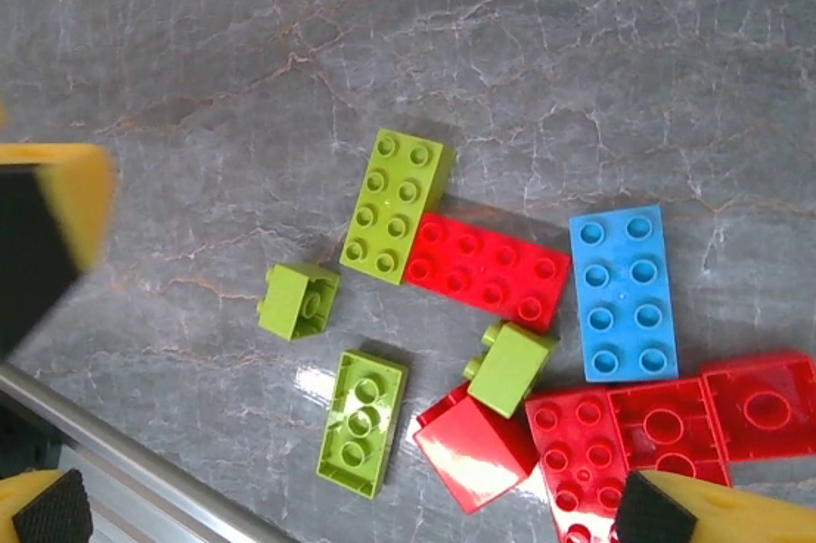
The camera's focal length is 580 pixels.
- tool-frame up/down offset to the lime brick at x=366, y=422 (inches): 4 down
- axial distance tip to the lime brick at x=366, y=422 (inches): 6
